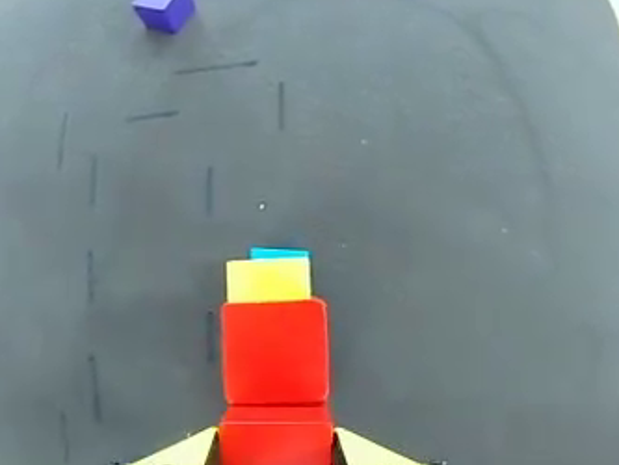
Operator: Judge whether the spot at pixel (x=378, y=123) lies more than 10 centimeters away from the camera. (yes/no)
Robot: Yes
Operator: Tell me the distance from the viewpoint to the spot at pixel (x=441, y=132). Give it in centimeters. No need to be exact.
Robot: Looks like 24 centimeters.
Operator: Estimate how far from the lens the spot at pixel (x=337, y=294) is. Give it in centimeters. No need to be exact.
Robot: The spot at pixel (x=337, y=294) sits about 23 centimeters away.
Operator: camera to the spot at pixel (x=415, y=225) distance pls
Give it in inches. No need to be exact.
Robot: It's about 9 inches away.
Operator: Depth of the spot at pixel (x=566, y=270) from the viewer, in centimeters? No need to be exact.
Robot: That's 23 centimeters.
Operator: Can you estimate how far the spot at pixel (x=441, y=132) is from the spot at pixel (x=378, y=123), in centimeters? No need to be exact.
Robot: My estimate is 4 centimeters.
